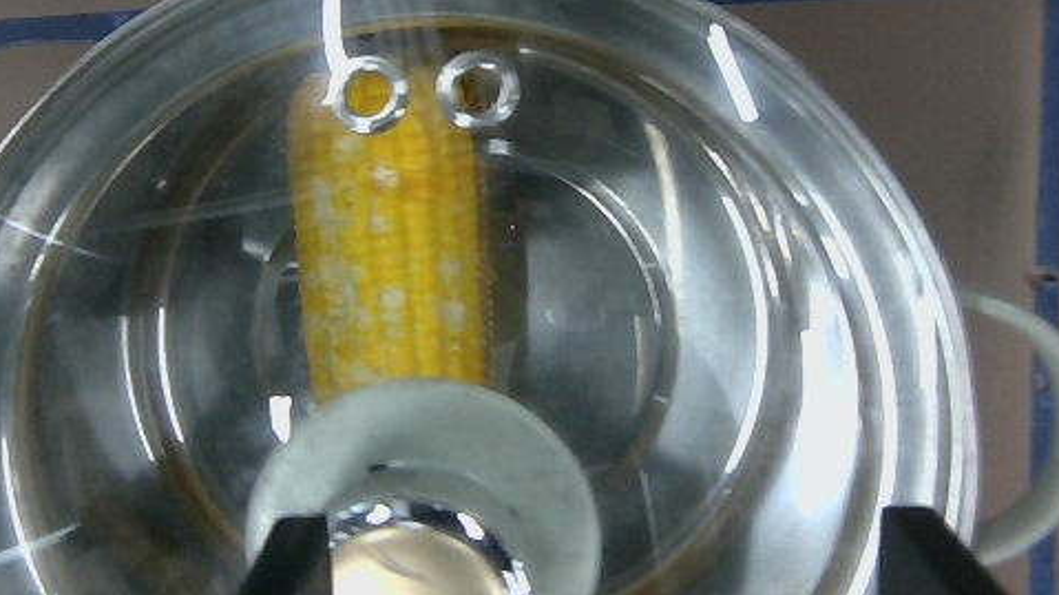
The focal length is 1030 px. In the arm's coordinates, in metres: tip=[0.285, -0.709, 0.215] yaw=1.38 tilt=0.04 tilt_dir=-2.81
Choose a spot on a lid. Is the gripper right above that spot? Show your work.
Lid: at (414, 149)
Spot straight below the gripper: (573, 309)
Offset right in the image ~ -0.040 m
Offset up in the image ~ 0.056 m
Image right, in the arm's axes = (cos(yaw), sin(yaw)) = (cos(1.38), sin(1.38)) = (0.190, 0.982)
Image up, in the arm's axes = (-sin(yaw), cos(yaw)) = (-0.982, 0.190)
Move = offset right * image right + offset up * image up = -0.040 * (0.190, 0.982) + 0.056 * (-0.982, 0.190) = (-0.063, -0.029) m
Target = tip + move = (0.285, -0.709) + (-0.063, -0.029) = (0.222, -0.738) m
Distance to move = sqrt((-0.063)**2 + (-0.029)**2) = 0.069 m
Lined up (within 0.02 m)? 0.069 >= 0.02, so no
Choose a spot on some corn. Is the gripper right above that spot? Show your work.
Corn: at (394, 277)
Spot straight below the gripper: (573, 309)
Offset right in the image ~ -0.046 m
Offset up in the image ~ 0.024 m
Image right, in the arm's axes = (cos(yaw), sin(yaw)) = (cos(1.38), sin(1.38)) = (0.190, 0.982)
Image up, in the arm's axes = (-sin(yaw), cos(yaw)) = (-0.982, 0.190)
Move = offset right * image right + offset up * image up = -0.046 * (0.190, 0.982) + 0.024 * (-0.982, 0.190) = (-0.032, -0.041) m
Target = tip + move = (0.285, -0.709) + (-0.032, -0.041) = (0.253, -0.750) m
Distance to move = sqrt((-0.032)**2 + (-0.041)**2) = 0.052 m
Lined up (within 0.02 m)? 0.052 >= 0.02, so no
